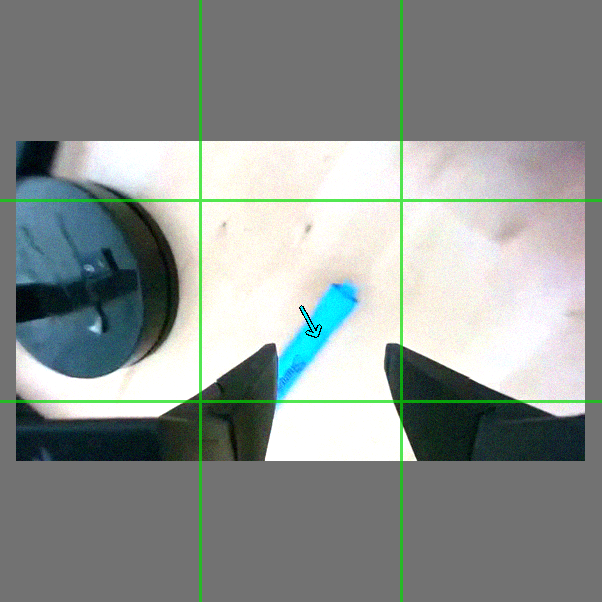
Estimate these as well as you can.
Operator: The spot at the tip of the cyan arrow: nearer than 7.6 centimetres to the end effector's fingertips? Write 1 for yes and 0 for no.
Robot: 1
